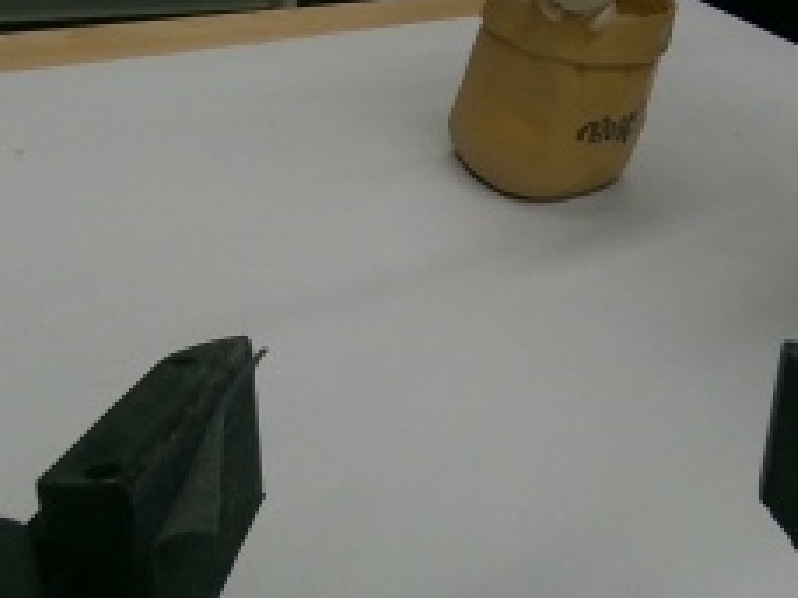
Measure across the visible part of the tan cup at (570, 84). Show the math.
Real size ≈ 7.6 cm
Opposite edges: (473, 53), (647, 109)
Apparent size = √((647 - 473)² + (109 - 53)²) = 183 px
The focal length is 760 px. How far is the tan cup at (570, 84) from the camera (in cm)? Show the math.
Distance from the camera = focal length · real size / apparent size = 760 · 7.6 / 183 = 31.6 cm
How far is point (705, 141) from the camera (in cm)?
40.5
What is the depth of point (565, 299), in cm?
27.9
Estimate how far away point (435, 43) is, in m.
0.455
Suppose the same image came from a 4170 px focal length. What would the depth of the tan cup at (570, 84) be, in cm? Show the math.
Distance from the camera = focal length · real size / apparent size = 4170 · 7.6 / 183 = 173.2 cm
